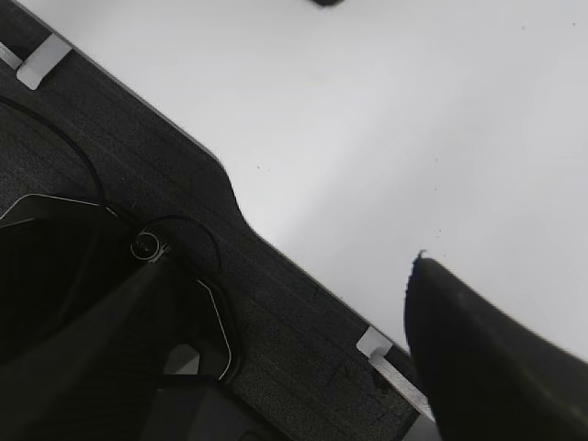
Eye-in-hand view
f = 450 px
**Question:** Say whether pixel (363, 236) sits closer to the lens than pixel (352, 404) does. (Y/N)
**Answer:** Y.

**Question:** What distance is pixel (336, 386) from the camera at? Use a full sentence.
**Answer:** Looking through the camera, pixel (336, 386) is about 0.925 meters away.

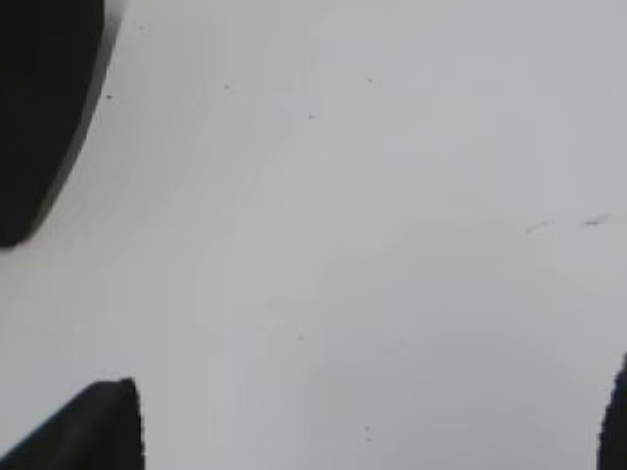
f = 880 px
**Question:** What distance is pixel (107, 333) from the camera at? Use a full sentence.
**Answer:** Looking through the camera, pixel (107, 333) is about 0.347 meters away.

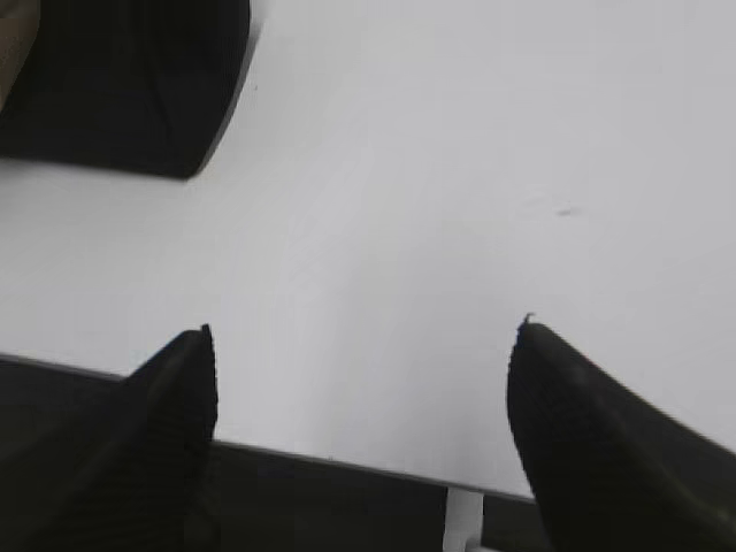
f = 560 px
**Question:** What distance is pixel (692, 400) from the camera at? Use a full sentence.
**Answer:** Looking through the camera, pixel (692, 400) is about 0.298 meters away.

